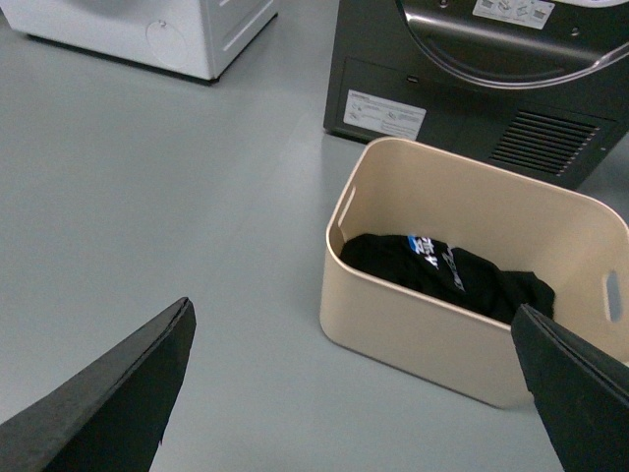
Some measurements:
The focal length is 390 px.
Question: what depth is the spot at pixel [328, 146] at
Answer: 94.2 centimeters from the camera.

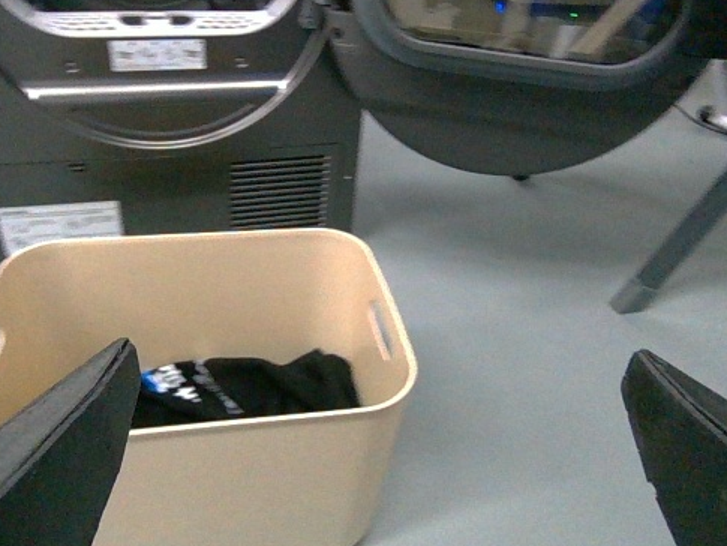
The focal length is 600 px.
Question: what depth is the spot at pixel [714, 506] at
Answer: 8.4 centimeters from the camera.

